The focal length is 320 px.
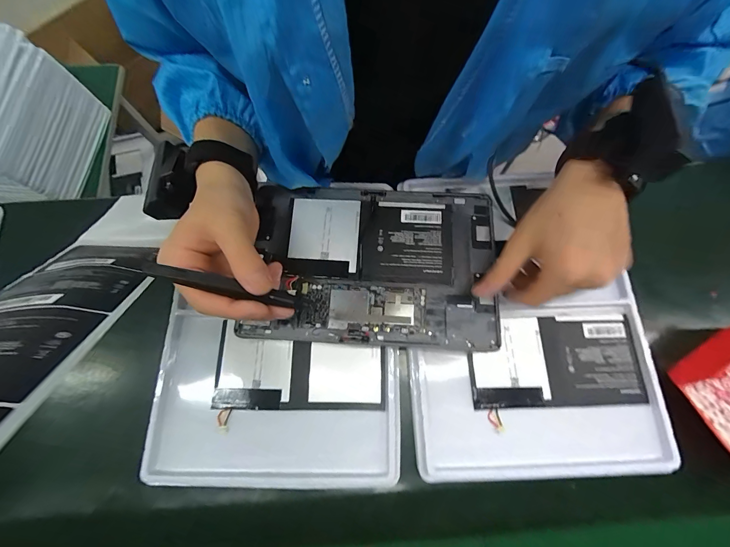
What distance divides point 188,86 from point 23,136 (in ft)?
1.55

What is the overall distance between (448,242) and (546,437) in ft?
0.71

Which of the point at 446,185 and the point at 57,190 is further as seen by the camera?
the point at 57,190

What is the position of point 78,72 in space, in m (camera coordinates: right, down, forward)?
(-0.577, -0.406, 0.645)

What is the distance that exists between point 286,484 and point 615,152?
0.40m

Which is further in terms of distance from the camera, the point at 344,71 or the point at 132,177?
the point at 132,177

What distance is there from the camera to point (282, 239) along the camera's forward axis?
0.34 meters

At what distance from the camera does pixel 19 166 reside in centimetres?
54.0

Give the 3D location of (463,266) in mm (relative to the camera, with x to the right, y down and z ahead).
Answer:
(101, -7, 330)

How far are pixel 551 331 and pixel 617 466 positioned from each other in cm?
13.5

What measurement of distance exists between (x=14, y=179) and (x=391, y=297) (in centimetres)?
67.5

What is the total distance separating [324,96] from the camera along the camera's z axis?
0.23 metres

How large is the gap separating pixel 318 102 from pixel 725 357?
43.3cm

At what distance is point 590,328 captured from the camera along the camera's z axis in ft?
1.11

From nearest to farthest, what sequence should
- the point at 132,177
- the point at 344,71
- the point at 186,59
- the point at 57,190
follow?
the point at 344,71
the point at 186,59
the point at 57,190
the point at 132,177

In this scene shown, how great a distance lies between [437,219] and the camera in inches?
13.58

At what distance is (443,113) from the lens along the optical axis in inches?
10.50

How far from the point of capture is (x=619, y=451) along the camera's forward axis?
0.31m

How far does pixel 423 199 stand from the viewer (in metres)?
0.35

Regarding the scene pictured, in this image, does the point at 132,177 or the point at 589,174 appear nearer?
the point at 589,174

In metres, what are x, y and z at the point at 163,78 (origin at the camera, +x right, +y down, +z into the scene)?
(-0.193, -0.187, 0.307)

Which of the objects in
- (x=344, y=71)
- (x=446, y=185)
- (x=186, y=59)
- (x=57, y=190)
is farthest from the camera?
(x=57, y=190)

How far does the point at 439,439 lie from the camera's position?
309mm
